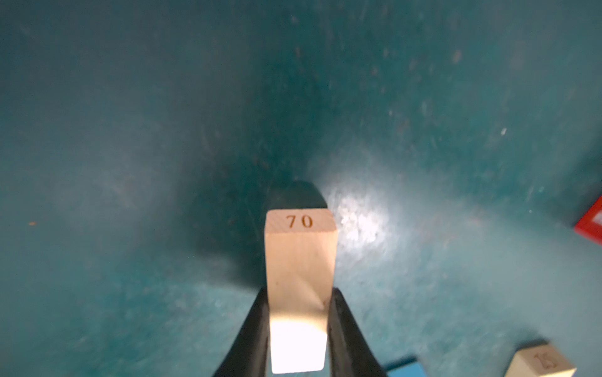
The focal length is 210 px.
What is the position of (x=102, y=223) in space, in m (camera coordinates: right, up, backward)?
(-0.072, -0.014, -0.077)

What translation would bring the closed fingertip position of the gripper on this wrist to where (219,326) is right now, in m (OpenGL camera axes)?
(-0.039, -0.015, -0.007)

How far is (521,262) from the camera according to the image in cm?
10.1

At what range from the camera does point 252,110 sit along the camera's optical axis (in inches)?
2.61

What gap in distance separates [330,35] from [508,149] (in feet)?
0.25

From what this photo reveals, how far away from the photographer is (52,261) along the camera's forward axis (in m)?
0.08

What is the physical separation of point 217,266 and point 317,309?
0.143 feet

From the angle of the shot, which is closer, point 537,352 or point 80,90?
point 80,90

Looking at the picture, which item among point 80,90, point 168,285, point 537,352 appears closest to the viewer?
point 80,90

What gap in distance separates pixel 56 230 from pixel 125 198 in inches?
1.18

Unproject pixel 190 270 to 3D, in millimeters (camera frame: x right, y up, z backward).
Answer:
(-45, -34, -88)

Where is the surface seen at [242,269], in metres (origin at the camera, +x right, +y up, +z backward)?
(-0.024, -0.034, -0.090)

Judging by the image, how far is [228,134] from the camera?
68 millimetres

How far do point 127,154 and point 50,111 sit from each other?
0.86 inches

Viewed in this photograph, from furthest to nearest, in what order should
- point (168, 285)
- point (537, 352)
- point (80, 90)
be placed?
point (537, 352)
point (168, 285)
point (80, 90)

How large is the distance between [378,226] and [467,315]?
8.2cm

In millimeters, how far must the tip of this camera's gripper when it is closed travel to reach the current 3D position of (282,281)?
31

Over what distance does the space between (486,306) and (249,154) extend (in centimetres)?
14.1

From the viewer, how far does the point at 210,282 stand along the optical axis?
9.2 centimetres

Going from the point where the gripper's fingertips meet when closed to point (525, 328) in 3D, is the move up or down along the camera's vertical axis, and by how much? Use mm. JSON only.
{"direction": "down", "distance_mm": 28}

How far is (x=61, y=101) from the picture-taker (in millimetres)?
61

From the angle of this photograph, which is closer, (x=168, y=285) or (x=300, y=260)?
(x=300, y=260)

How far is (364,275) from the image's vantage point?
0.317 ft

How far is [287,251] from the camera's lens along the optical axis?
69mm

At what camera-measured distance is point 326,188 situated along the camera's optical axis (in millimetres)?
78

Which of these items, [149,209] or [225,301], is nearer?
[149,209]

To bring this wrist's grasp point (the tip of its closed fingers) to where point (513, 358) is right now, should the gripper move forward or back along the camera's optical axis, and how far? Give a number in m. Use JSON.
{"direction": "forward", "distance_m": 0.039}
